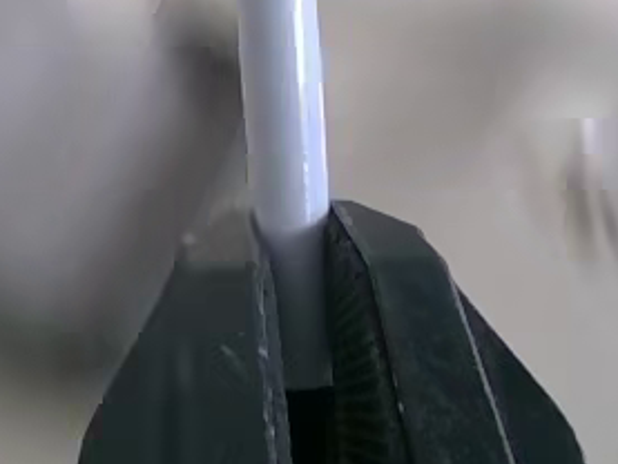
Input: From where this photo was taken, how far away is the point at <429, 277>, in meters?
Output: about 0.077 m
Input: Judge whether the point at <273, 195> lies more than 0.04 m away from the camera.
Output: yes
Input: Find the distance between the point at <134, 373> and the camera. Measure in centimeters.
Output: about 6.8 cm
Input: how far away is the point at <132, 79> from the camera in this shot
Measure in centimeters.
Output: about 30.9 cm
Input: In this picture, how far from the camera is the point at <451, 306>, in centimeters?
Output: about 7.3 cm
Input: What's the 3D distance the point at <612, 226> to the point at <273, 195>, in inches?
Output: about 11.9 in
